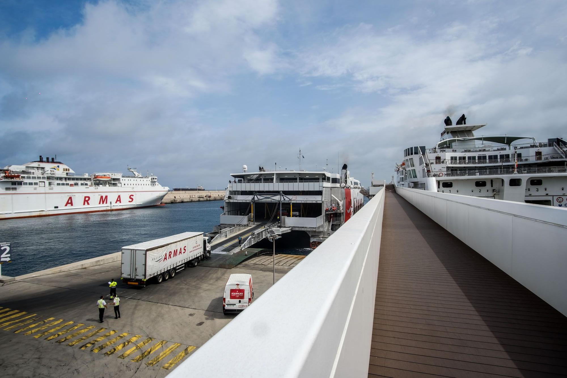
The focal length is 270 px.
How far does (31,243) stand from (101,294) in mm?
31410

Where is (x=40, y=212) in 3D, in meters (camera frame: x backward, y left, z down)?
(-65.50, 58.43, 5.70)

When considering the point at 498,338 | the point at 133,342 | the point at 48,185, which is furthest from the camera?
the point at 48,185

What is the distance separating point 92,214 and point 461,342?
88.4 m

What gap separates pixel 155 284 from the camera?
18203mm

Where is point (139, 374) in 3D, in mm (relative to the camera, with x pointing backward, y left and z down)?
(-9336, 4931, 6362)

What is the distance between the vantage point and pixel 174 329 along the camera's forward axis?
12.3m

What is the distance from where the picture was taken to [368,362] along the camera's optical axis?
323 cm

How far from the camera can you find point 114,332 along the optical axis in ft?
39.6

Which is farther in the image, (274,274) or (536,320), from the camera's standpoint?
(274,274)

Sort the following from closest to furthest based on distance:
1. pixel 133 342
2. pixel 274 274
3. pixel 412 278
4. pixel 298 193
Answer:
pixel 412 278 < pixel 133 342 < pixel 274 274 < pixel 298 193

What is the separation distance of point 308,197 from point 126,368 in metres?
25.4

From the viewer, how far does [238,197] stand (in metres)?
34.5

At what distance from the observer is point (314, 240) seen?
30.1 meters

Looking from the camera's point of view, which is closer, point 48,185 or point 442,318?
point 442,318

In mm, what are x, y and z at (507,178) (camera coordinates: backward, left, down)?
(-26109, -21549, -1048)

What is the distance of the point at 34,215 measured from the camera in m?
64.4

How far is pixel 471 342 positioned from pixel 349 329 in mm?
2807

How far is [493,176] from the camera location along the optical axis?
25.8 metres

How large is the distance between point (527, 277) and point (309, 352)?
6.33m

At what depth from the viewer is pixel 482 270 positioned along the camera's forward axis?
20.9ft

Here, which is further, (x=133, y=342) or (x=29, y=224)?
(x=29, y=224)

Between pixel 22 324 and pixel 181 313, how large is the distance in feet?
23.1
